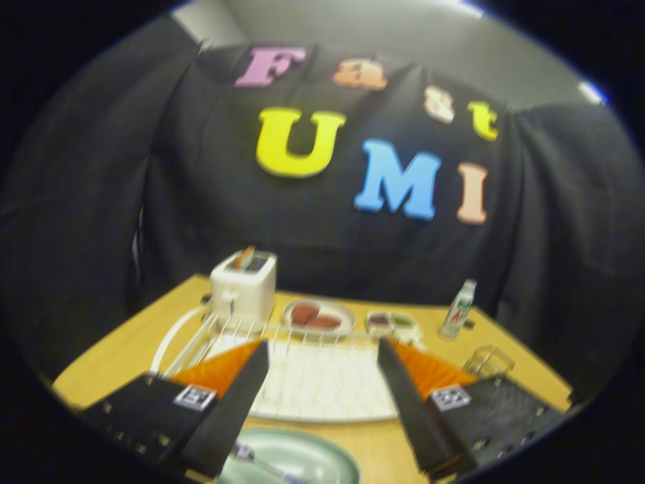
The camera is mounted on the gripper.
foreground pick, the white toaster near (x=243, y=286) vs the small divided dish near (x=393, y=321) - The white toaster.
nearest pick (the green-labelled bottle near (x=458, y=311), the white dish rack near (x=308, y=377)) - The white dish rack.
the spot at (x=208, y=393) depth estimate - 6 centimetres.
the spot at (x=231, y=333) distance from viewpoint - 43 centimetres.
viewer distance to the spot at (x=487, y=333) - 58 centimetres.
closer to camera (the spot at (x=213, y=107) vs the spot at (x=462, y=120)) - The spot at (x=213, y=107).
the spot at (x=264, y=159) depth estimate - 77 centimetres.
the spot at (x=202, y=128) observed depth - 71 centimetres.
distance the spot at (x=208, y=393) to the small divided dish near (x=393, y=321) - 66 centimetres.
